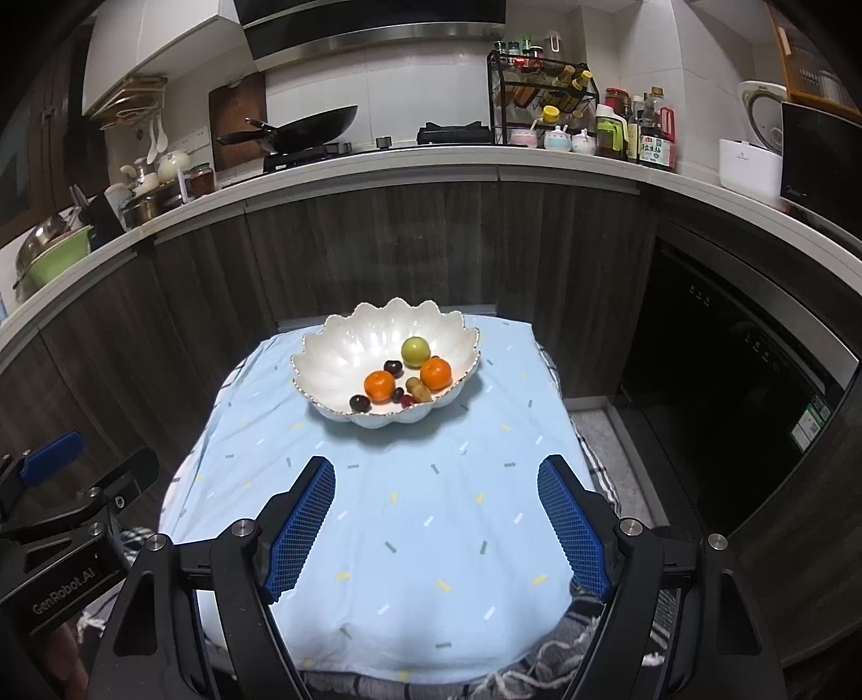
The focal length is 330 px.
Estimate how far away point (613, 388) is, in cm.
94.1
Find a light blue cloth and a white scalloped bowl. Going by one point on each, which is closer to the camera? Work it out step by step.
Light blue cloth: at (435, 572), depth ≈ 28.0 cm
White scalloped bowl: at (336, 358), depth ≈ 55.0 cm
Comparison: 28.0 < 55.0
Closer to the camera: light blue cloth
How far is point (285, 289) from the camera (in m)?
0.767
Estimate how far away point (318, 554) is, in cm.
29.7
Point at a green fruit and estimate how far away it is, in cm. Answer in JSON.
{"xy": [414, 351], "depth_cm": 51.6}
